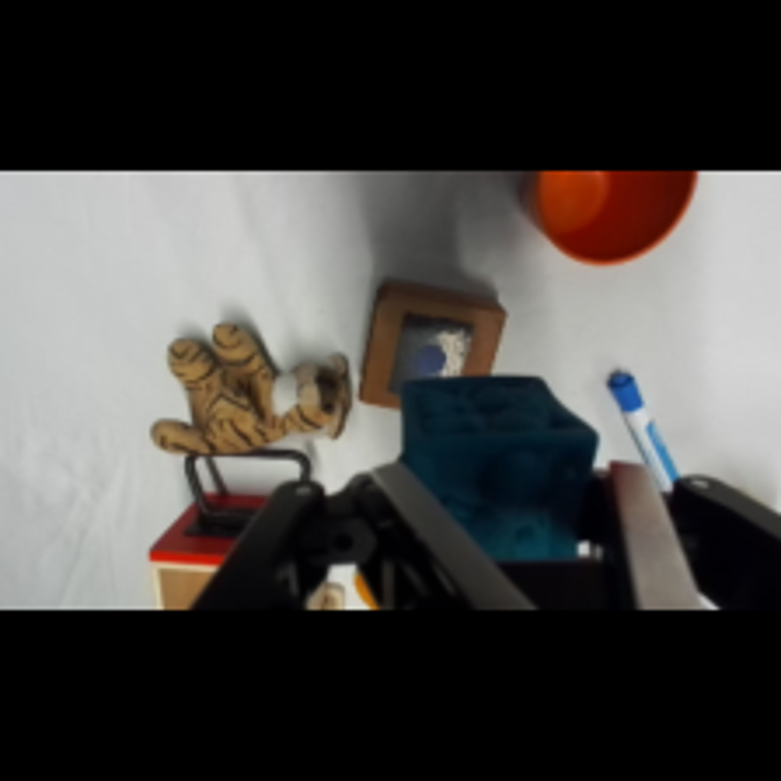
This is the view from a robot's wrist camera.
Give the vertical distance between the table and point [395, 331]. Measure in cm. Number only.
3.7
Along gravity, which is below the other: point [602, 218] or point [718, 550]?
point [602, 218]
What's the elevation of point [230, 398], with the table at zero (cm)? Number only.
6.8
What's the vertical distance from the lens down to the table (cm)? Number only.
32.3
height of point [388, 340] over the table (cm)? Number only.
3.7
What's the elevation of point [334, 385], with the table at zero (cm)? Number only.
3.6
